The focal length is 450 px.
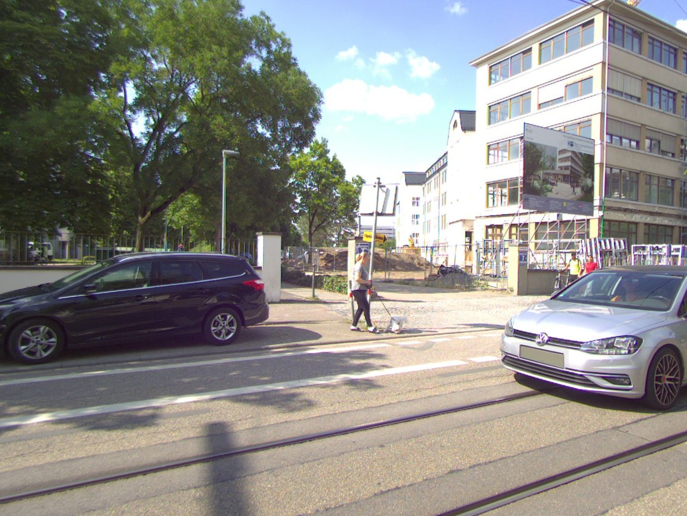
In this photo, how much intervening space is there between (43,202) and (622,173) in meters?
46.2

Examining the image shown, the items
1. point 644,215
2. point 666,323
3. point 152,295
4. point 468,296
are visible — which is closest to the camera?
point 666,323

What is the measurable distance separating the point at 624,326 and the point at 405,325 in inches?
208

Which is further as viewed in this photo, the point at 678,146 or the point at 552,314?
the point at 678,146

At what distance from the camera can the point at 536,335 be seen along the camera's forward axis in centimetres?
537

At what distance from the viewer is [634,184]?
3891 centimetres

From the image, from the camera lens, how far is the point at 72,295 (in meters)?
6.47

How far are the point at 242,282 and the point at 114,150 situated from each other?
425 inches

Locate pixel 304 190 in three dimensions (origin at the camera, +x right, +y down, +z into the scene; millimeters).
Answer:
(-3685, -6093, 42859)

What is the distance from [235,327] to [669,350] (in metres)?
6.11

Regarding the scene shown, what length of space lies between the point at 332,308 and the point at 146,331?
5.50 meters

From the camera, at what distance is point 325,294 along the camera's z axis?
1435 centimetres

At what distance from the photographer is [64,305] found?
21.1ft

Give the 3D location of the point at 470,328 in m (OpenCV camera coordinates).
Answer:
(2.79, 1.48, 9.94)

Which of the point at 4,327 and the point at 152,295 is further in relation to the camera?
the point at 152,295

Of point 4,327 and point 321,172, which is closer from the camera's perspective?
point 4,327

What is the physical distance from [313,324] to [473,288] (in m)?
11.1

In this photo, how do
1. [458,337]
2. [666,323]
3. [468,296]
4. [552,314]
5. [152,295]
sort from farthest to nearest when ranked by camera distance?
[468,296] > [458,337] > [152,295] > [552,314] > [666,323]

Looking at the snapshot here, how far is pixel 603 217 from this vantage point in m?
37.0

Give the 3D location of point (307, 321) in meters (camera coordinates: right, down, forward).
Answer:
(-0.77, 1.32, 9.74)

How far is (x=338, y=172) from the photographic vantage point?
44298 millimetres

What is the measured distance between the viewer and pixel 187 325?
7.53 m

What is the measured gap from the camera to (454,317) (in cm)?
1143
